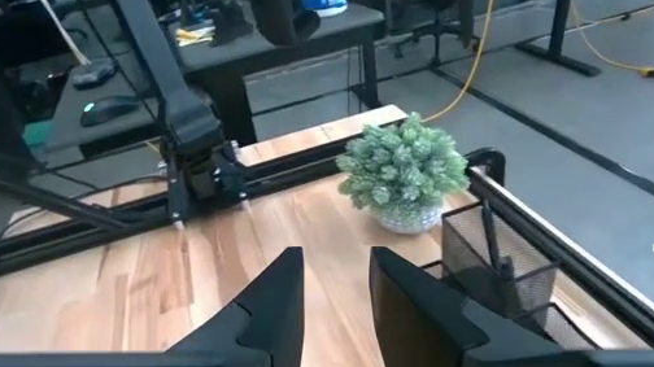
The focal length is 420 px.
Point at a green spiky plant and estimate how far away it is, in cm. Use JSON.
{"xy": [402, 164], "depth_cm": 47.4}
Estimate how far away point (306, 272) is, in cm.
52.3
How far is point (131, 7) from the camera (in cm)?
52.9
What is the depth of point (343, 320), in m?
0.454
